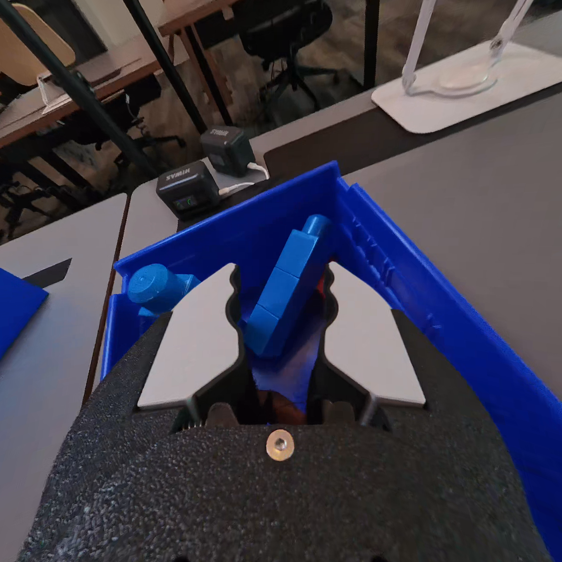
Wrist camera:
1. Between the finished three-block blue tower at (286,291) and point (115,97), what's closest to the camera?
the finished three-block blue tower at (286,291)
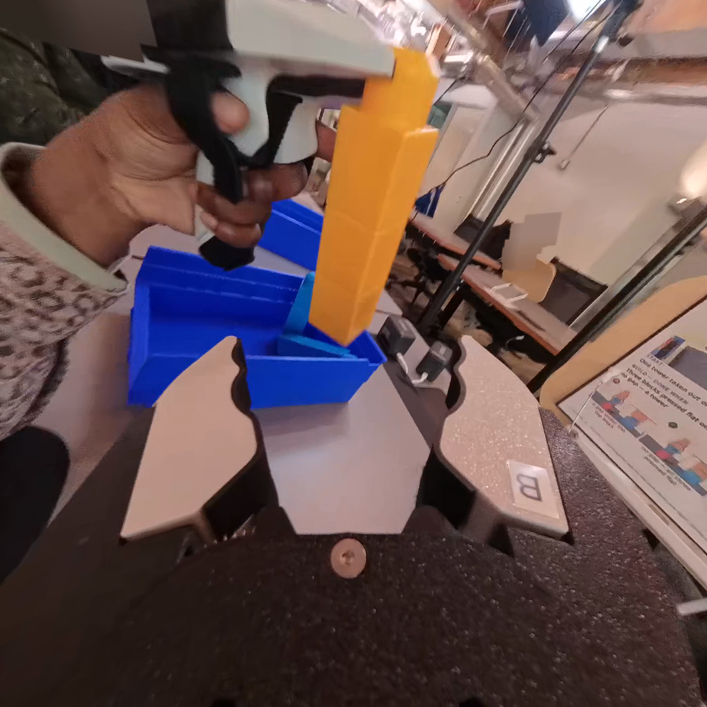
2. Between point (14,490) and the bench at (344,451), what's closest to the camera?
point (14,490)
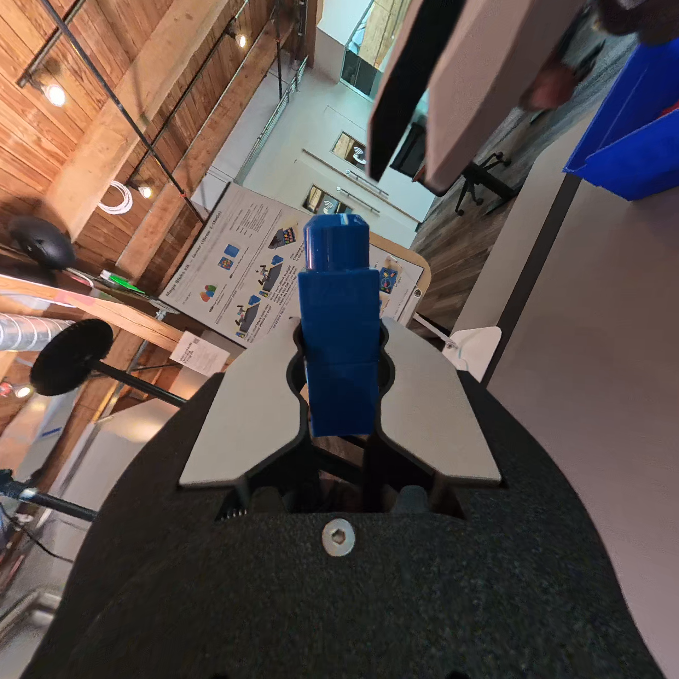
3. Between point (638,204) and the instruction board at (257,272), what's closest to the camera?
point (638,204)
